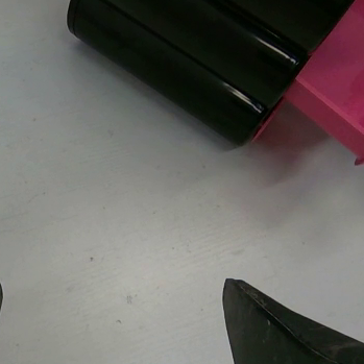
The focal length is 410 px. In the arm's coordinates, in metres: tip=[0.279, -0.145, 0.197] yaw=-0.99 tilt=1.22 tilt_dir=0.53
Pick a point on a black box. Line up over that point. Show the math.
Black box: pixel (185, 50)
Where the gripper would land: (90, 338)
Gap right in the picture ≈ 0.063 m
Gap up in the picture ≈ 0.209 m
Picture right, in the arm's axes = (cos(yaw), sin(yaw)) = (cos(-0.99), sin(-0.99)) = (0.549, -0.836)
Picture up, in the arm's axes = (-sin(yaw), cos(yaw)) = (0.836, 0.549)
Move = gap right · picture right + gap up · picture up = 0.063 · (0.549, -0.836) + 0.209 · (0.836, 0.549) = (0.209, 0.062) m
Goal = tip + move = (0.279, -0.145) + (0.209, 0.062) = (0.488, -0.083) m
Distance to move = √(0.209² + 0.062²) = 0.218 m
Lined up before the move (within 0.02 m)? 0.218 ≥ 0.02, so no
